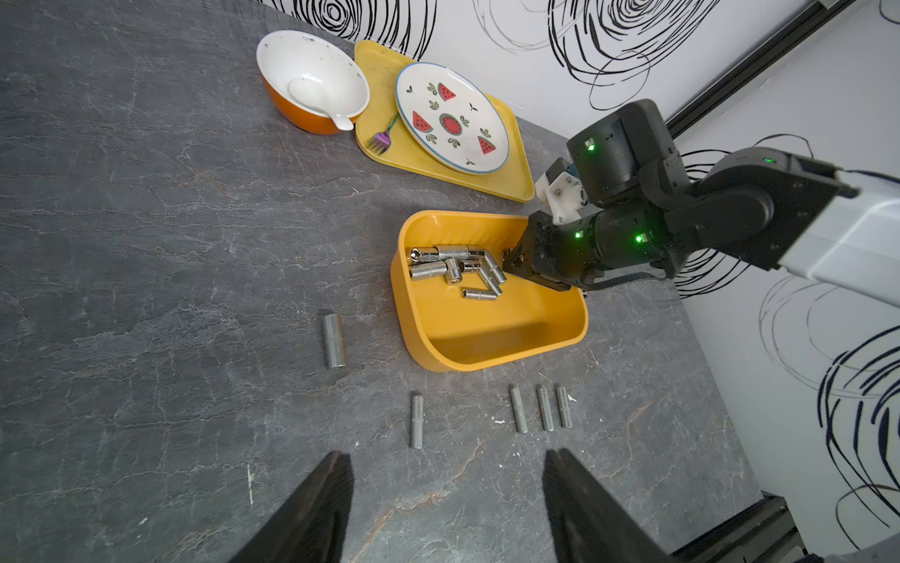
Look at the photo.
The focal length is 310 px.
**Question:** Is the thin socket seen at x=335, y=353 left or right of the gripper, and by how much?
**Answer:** 10.2 centimetres left

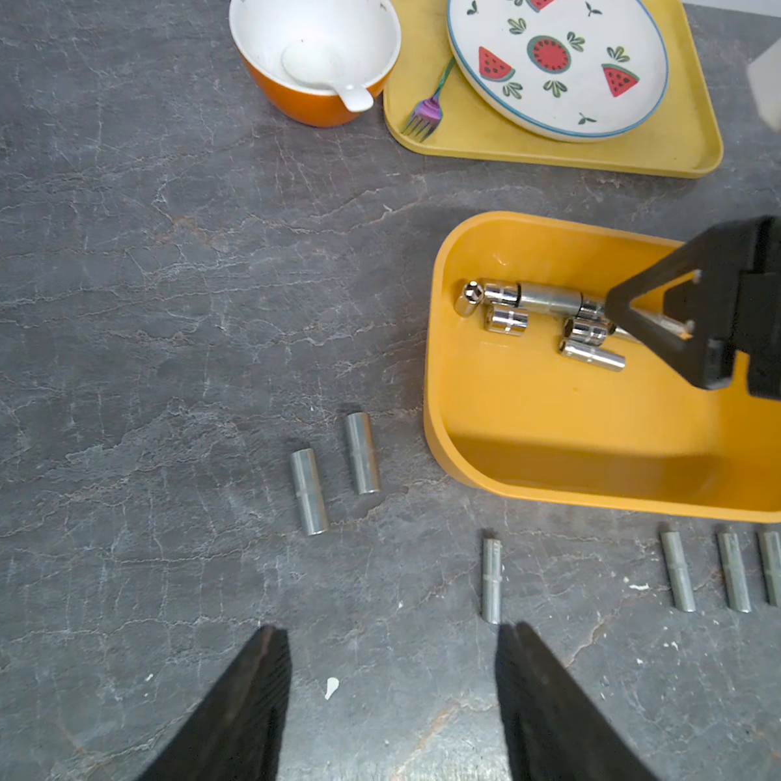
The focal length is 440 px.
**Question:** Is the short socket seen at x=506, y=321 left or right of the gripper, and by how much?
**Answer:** 8.1 centimetres right

